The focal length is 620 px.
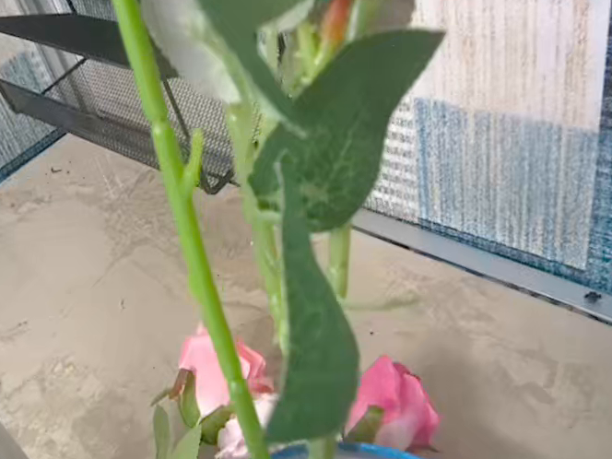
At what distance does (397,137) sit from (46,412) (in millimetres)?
344

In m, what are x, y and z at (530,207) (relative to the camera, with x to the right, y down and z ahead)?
(0.162, -0.017, 0.479)

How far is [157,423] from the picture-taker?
422 millimetres

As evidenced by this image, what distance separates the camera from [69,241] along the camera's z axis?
615 mm

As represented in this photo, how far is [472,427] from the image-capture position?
405 millimetres

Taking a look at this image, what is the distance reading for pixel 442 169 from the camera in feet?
1.668

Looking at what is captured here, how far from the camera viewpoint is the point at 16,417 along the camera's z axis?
1.546ft

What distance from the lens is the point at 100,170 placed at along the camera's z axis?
703 mm

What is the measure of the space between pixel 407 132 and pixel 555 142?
114 millimetres

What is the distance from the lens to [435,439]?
0.404 meters

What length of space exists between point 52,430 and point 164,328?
0.357 ft

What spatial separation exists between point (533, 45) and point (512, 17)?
0.070ft

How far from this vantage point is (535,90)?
422 mm

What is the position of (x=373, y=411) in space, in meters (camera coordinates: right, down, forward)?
(0.034, 0.090, 0.350)

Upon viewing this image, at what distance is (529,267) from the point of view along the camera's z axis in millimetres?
503

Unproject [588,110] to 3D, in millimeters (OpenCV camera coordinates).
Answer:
(175, -72, 409)

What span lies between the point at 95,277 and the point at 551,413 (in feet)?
1.267
